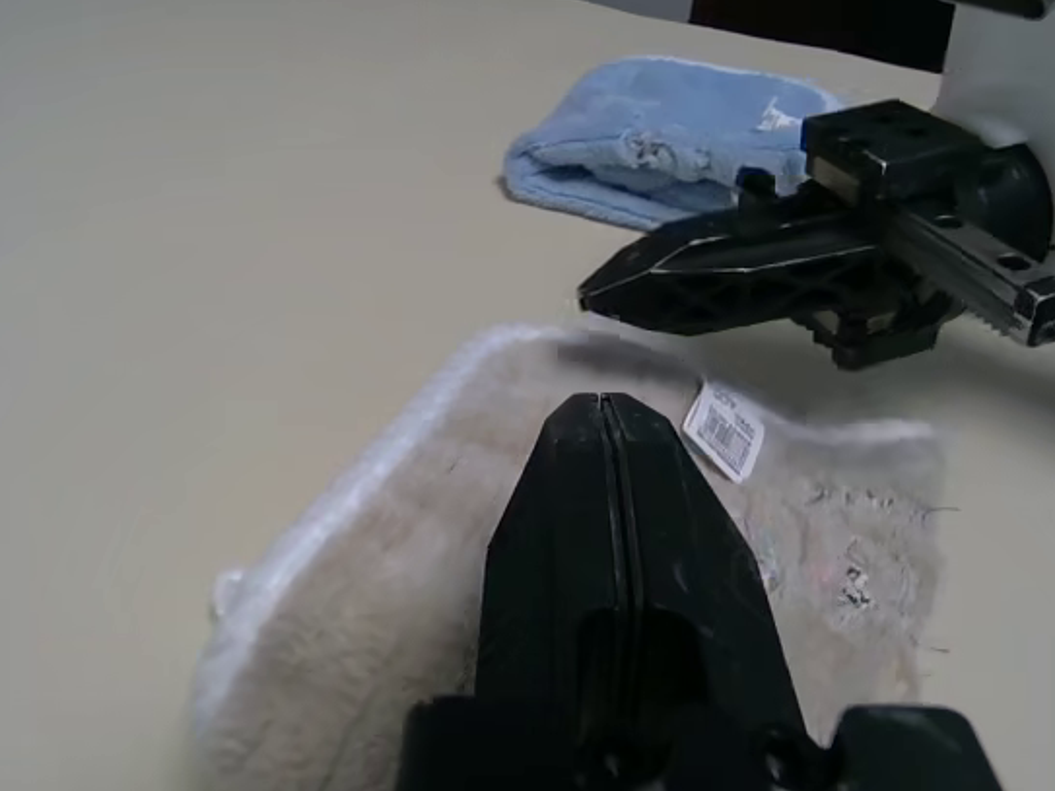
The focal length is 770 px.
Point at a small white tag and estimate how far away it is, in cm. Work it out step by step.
Location: (723, 426)
Opposite edges: (694, 402), (757, 457)
Size in the image = √((757 - 694)² + (457 - 402)²) = 84 px
True size ≈ 2.8 cm
Depth = focal length × true size / size in the image = 770 × 2.8 / 84 = 25.7 cm
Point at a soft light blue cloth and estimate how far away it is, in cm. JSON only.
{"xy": [646, 146], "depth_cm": 37.0}
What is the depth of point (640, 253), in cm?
21.7
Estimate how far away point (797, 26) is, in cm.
199.1
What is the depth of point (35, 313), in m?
0.31
